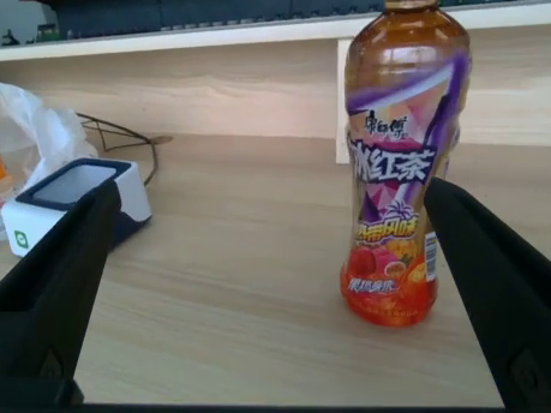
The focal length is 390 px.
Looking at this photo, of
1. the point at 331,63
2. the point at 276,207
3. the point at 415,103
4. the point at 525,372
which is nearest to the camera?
the point at 525,372

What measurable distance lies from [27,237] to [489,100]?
21.84 inches

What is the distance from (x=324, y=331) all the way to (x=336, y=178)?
0.780 feet

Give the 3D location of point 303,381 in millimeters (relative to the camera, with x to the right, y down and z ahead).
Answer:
(16, 102, 231)

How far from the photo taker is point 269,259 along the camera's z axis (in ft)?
1.112

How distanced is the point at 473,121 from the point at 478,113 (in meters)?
0.012

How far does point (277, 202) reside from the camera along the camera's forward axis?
43.0cm

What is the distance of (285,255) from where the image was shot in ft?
1.124

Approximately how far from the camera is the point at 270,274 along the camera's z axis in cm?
32.0

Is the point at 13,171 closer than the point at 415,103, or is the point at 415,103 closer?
the point at 415,103

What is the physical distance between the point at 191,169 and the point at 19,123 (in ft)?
0.799

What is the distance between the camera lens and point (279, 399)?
223mm

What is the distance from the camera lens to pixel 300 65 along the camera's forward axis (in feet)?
1.771

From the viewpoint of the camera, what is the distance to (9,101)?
0.502 metres

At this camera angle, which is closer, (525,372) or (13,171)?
(525,372)

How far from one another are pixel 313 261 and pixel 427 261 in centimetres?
10.3

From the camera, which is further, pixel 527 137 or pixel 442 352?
pixel 527 137

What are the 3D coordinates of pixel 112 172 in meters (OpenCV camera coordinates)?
(-0.163, -0.034, 0.383)

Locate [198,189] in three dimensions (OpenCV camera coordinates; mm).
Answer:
(-96, -21, 486)

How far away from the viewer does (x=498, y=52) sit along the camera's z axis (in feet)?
1.623

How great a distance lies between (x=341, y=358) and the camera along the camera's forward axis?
0.803ft

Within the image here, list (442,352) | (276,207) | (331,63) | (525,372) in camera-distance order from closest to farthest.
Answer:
(525,372) → (442,352) → (276,207) → (331,63)
